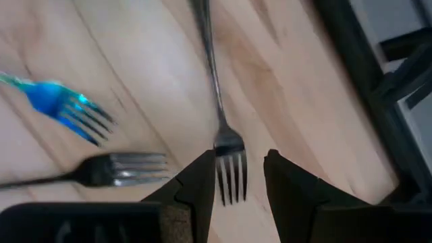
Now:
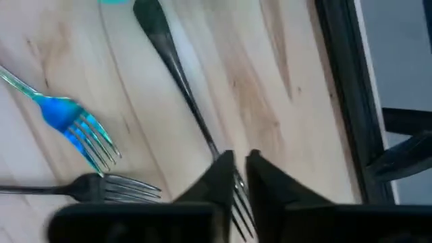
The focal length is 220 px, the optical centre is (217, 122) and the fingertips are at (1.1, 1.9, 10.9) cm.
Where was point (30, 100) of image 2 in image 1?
[15, 90]
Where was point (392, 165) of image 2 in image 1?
[395, 85]
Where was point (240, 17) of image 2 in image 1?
out of view
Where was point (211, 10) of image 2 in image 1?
out of view
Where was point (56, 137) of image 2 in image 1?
[49, 124]
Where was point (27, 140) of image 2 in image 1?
[21, 132]
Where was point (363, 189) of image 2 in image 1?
[376, 125]
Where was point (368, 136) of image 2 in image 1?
[366, 65]
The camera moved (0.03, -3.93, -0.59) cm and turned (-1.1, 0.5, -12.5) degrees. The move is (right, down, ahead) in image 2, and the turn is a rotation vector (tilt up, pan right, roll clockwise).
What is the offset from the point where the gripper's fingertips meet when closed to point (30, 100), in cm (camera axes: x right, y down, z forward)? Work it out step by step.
Same point in image 1: (15, 90)
Lens distortion: small
Without the rotation = (15, 90) rotated by (1.1, -0.5, 12.5) degrees = (23, 42)
Disparity in y = 42 - 100 = -58 px
Pixels from centre = 42 - 122 = -80 px
Depth = (focal length * move down - pixels from centre * move ahead) / disparity = (220 * (-3.93) - (-80) * (-0.59)) / (-58) = (-864.6 - 47.2) / (-58) = -911.8 / (-58) = 15.7 cm
Right of the camera ≈ -13.6 cm
Down from the camera ≈ -1.6 cm
Offset = (right, down, depth) - fingertips = (-13.6, -1.6, 15.7) - (1.1, 1.9, 10.9) = (-14.7, -3.5, 4.8) cm
Between the fingers? no
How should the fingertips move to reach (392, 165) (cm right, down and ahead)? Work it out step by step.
Same point in image 1: (395, 85)
Lens distortion: small
Without the rotation = (395, 85) rotated by (1.1, -0.5, 12.5) degrees = (396, 120)
Disparity in y = 120 - 165 = -45 px
Pixels from centre = 120 - 122 = -2 px
Depth = (focal length * move down - pixels from centre * move ahead) / disparity = (220 * (-3.93) - (-2) * (-0.59)) / (-45) = (-864.6 - 1.18) / (-45) = -865.78 / (-45) = 19.2 cm
Right of the camera ≈ 15.5 cm
Down from the camera ≈ 3.8 cm
Offset = (right, down, depth) - fingertips = (15.5, 3.8, 19.2) - (1.1, 1.9, 10.9) = (14.4, 1.9, 8.3) cm
Between the fingers? no
